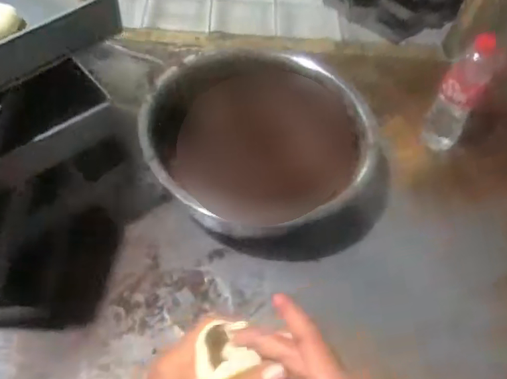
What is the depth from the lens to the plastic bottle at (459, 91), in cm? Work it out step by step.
Opposite edges: (491, 32), (431, 149)
True size parallel to the image plane ≈ 22.4 cm
Apparent size = √((491 - 431)² + (149 - 32)²) = 131 px
Focal length ≈ 510 px
Distance from the camera = focal length · true size / apparent size = 510 · 22.4 / 131 = 87.2 cm
